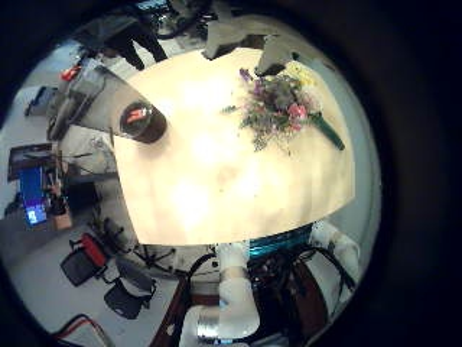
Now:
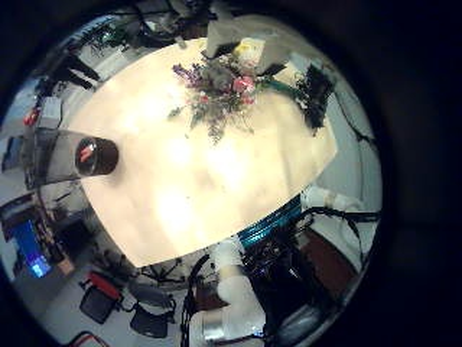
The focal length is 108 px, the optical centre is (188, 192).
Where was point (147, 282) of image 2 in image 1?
[136, 261]
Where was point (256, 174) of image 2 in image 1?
[282, 191]
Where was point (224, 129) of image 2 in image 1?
[267, 142]
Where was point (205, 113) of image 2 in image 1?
[256, 121]
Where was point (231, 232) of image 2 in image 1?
[244, 237]
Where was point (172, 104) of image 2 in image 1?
[230, 101]
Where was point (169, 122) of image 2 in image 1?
[222, 116]
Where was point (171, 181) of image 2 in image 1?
[206, 170]
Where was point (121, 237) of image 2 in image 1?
[135, 208]
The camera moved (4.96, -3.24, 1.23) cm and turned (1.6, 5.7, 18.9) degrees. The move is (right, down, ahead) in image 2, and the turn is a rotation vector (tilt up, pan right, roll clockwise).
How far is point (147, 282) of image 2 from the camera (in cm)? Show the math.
Match in image 1: (136, 261)
Lens distortion: too large to triangulate
Depth by eye ≈ 140.2 cm
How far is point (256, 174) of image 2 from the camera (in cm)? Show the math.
Match in image 1: (282, 191)
Lens distortion: too large to triangulate
Depth by eye ≈ 28.3 cm
